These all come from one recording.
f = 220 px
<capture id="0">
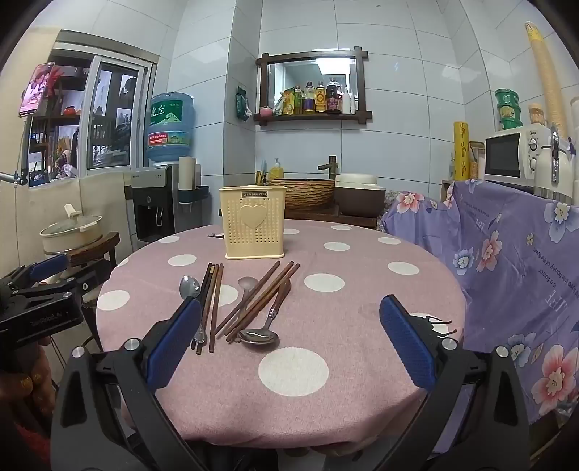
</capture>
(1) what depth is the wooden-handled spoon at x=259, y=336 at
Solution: approx. 23.1 cm
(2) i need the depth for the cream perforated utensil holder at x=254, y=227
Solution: approx. 46.8 cm
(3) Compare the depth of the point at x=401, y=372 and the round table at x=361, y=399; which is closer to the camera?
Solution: the round table at x=361, y=399
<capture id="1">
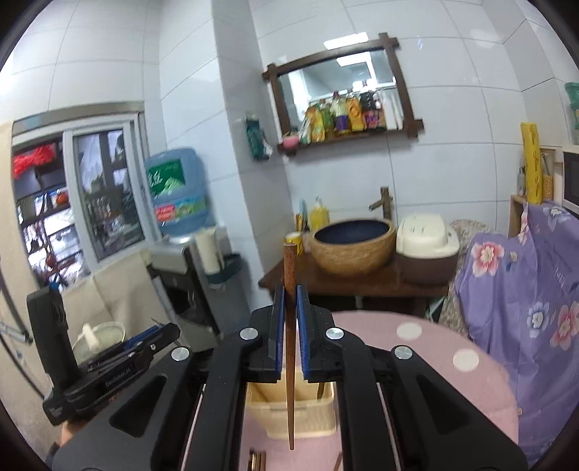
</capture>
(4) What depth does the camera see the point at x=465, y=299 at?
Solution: approx. 54.6 cm
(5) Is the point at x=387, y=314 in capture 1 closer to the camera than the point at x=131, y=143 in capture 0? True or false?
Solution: true
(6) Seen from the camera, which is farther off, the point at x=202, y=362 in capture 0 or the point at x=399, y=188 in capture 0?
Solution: the point at x=399, y=188 in capture 0
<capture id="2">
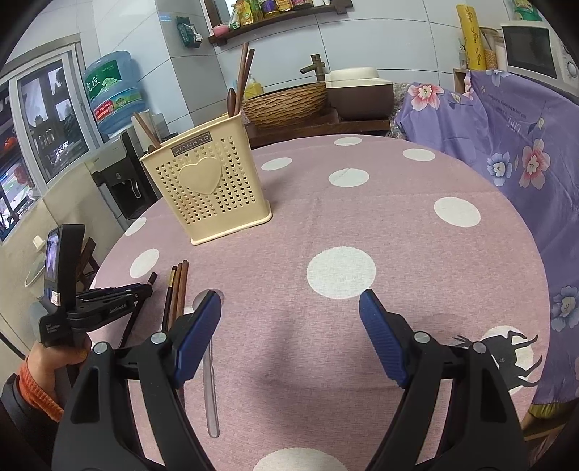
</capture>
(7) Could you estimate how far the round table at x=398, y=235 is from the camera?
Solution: approx. 23.6 cm
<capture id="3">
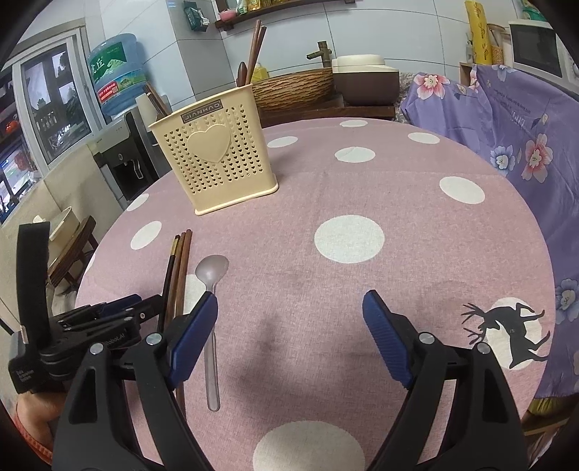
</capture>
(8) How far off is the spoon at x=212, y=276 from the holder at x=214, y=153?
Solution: approx. 15.3 cm
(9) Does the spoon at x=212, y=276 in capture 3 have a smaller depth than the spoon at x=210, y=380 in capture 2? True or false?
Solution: false
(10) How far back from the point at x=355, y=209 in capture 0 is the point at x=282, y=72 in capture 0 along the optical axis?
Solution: approx. 33.6 cm
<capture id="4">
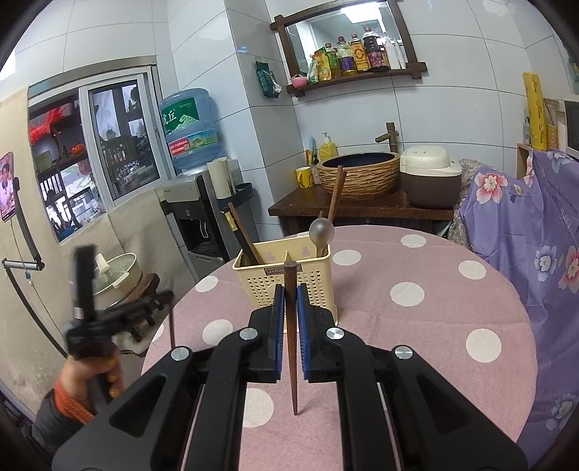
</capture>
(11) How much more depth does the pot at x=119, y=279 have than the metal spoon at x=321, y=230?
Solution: approx. 23.4 cm
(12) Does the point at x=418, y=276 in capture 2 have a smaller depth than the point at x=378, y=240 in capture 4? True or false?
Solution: true
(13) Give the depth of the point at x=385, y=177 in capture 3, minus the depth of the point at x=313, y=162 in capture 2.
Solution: -15.8 cm
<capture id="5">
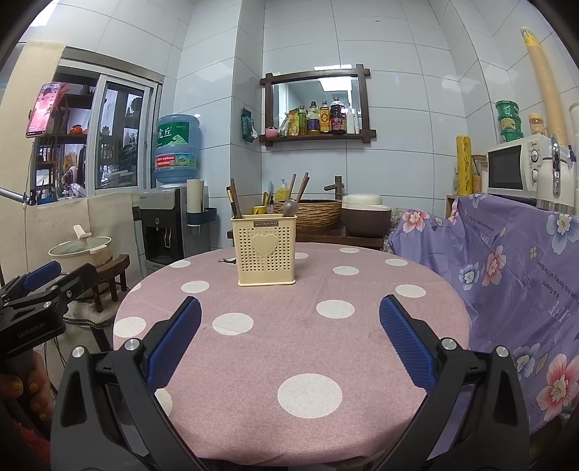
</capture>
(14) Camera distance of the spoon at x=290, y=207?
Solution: approx. 50.3 cm
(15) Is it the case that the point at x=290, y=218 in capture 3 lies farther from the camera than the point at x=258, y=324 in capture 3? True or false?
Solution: true
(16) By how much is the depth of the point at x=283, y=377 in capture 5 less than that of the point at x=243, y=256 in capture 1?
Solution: 83.0 cm
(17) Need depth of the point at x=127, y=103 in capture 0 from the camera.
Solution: approx. 91.2 cm
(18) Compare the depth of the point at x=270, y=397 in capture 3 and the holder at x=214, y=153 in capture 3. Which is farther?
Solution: the holder at x=214, y=153 in capture 3
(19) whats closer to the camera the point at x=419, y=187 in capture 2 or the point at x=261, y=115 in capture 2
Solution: the point at x=419, y=187 in capture 2
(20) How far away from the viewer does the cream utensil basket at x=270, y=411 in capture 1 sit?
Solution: approx. 25.2 cm
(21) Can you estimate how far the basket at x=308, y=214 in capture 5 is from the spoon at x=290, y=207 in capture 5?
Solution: approx. 56.0 cm
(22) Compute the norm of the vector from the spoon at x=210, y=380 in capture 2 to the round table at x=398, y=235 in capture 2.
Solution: approx. 24.6 cm
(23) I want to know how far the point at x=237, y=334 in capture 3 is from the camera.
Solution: approx. 16.6 cm
